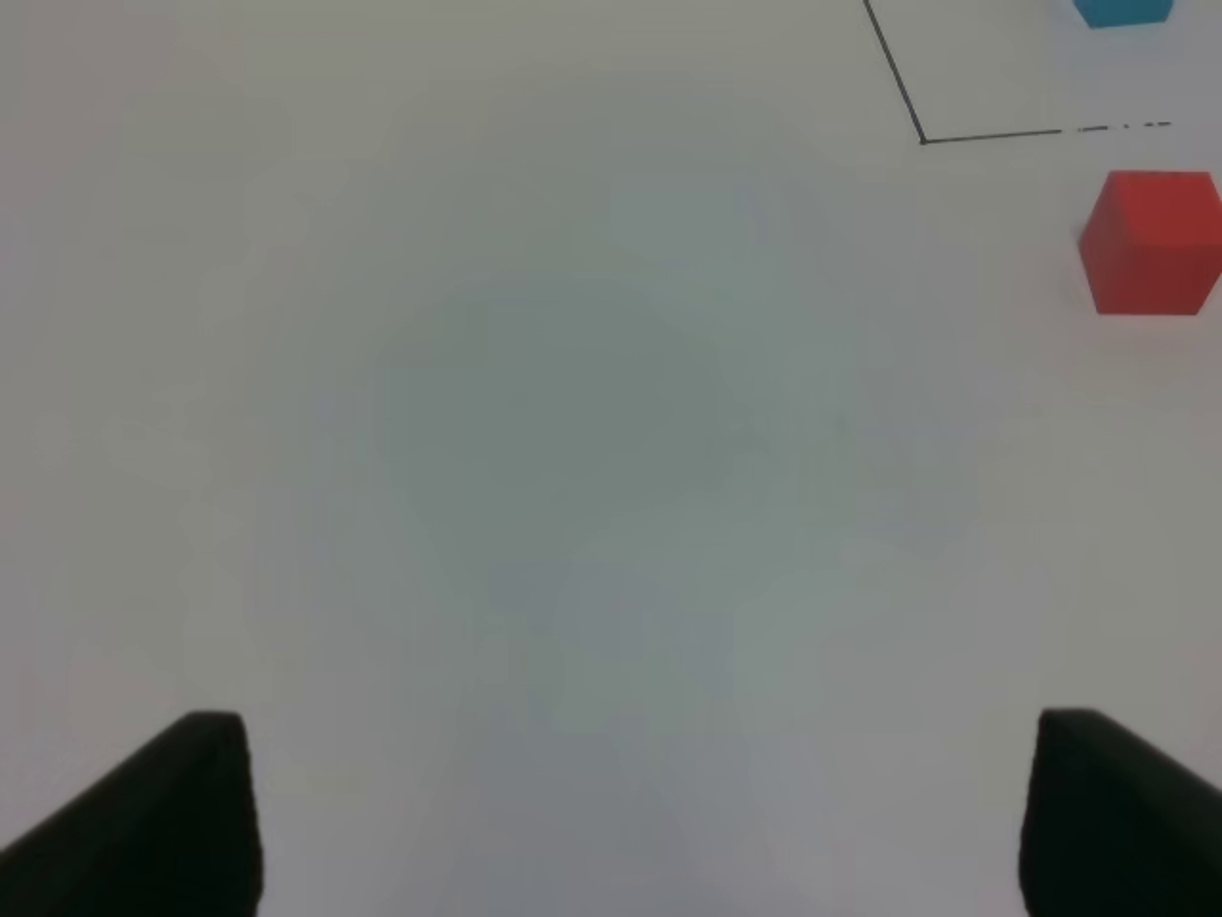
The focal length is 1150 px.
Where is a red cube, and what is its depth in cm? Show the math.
Pixel: (1150, 241)
Edge pixels: (1150, 170), (1150, 314)
Span in pixels = 314 - 170 = 144 px
Physical span: about 5.5 cm
Distance from the camera = focal length * physical span / span in pixels = 1150 * 5.5 / 144 = 43.9 cm
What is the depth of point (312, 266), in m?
0.470
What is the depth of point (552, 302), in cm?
46.4
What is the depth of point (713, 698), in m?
0.368
